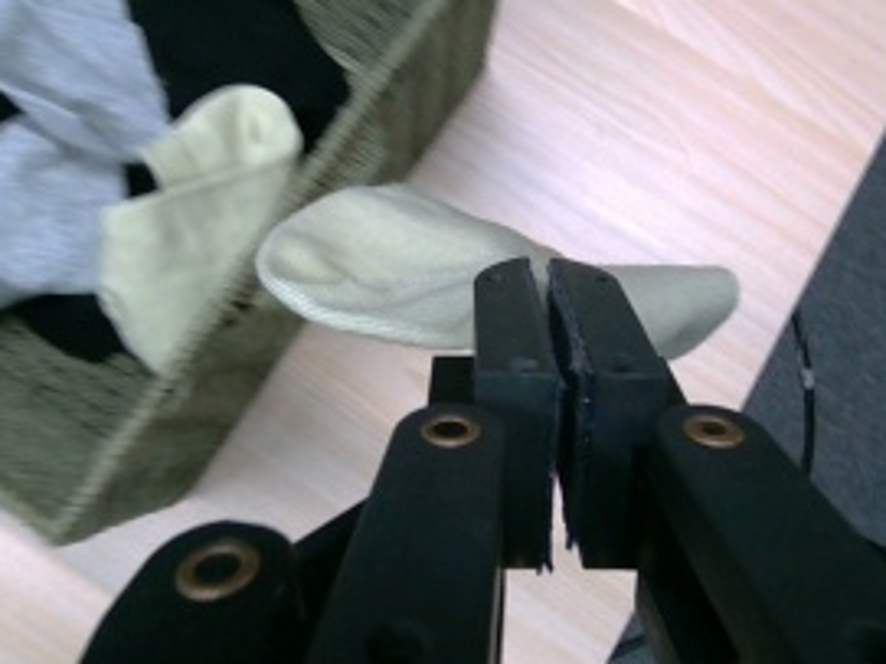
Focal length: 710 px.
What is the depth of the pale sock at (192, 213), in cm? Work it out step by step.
Actual size ~ 12.2 cm
Endpoints: (118, 325), (270, 97)
Apparent size = sqrt((270 - 118)**2 + (325 - 97)**2) = 274 px
Depth = focal length * actual size / apparent size = 710 * 12.2 / 274 = 31.6 cm
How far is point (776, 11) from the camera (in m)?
0.377
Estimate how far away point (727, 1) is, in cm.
37.6
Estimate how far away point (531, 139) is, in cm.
35.8
